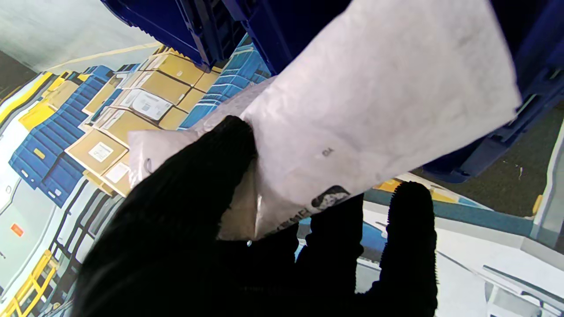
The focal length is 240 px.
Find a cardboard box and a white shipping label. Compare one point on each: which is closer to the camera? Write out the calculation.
Cardboard box: pixel (194, 95), depth ≈ 39.4 cm
White shipping label: pixel (120, 170), depth ≈ 35.8 cm
Comparison: 35.8 < 39.4
Closer to the camera: white shipping label
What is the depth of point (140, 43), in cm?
46.4
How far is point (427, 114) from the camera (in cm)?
7.2
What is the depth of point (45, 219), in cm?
34.8
